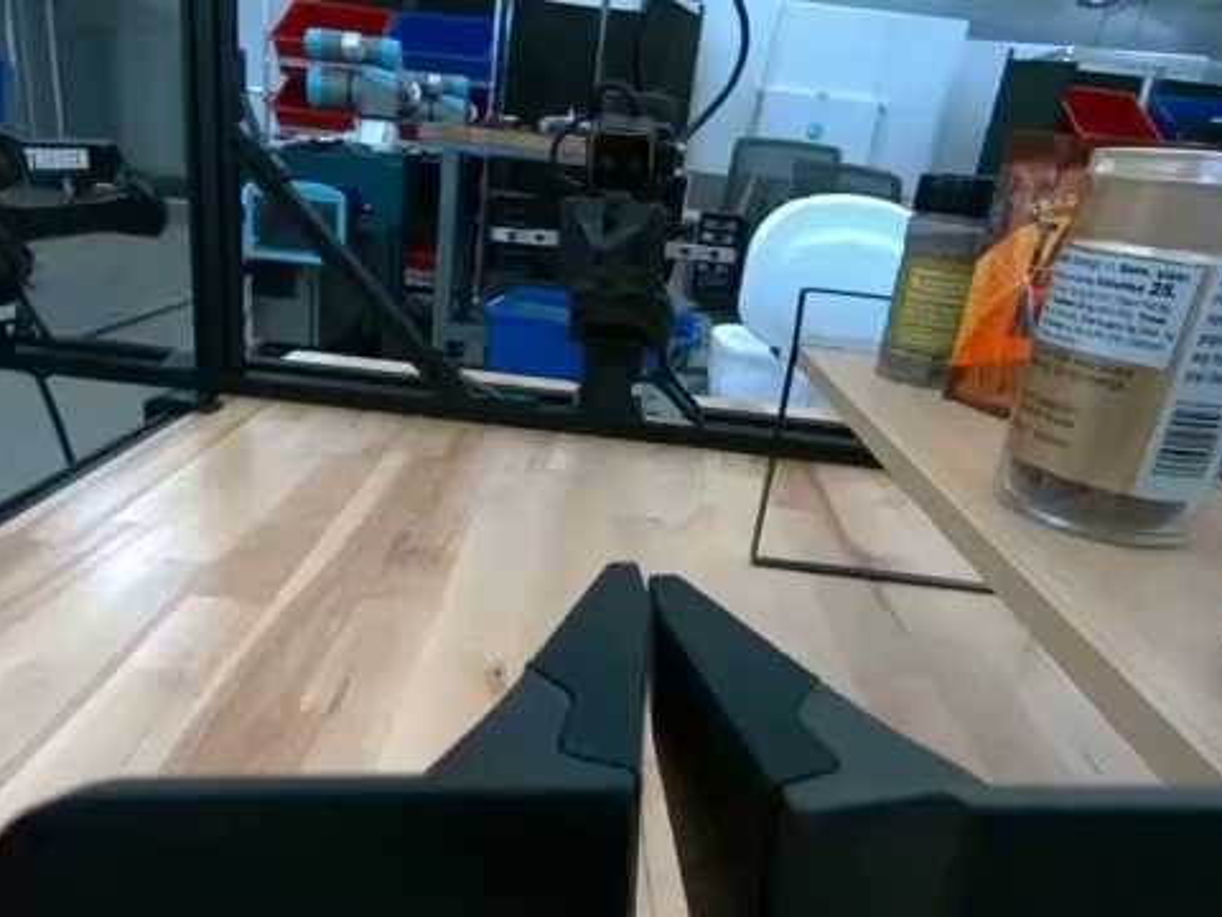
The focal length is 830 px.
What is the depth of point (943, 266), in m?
0.41
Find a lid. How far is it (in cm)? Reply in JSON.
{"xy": [953, 194], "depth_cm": 40.8}
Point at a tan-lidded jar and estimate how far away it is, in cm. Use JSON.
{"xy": [1190, 240], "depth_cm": 21.9}
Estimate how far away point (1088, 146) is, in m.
0.36
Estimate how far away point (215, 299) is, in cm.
73.9
